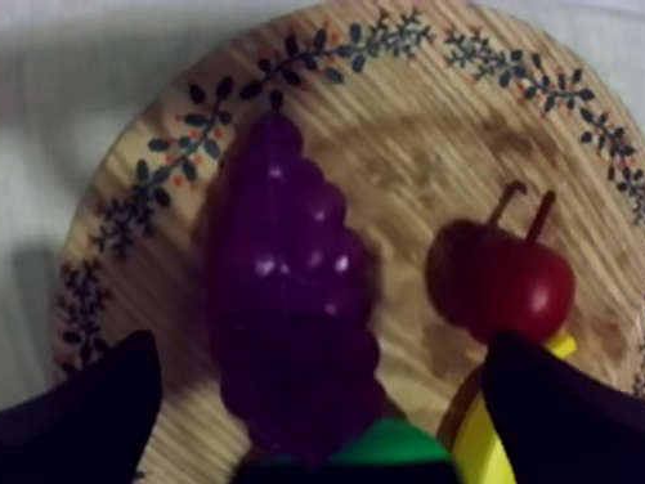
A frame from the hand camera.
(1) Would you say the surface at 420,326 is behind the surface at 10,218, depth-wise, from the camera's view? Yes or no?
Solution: yes
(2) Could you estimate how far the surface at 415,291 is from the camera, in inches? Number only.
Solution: 8.4
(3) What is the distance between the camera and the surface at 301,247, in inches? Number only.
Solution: 5.8
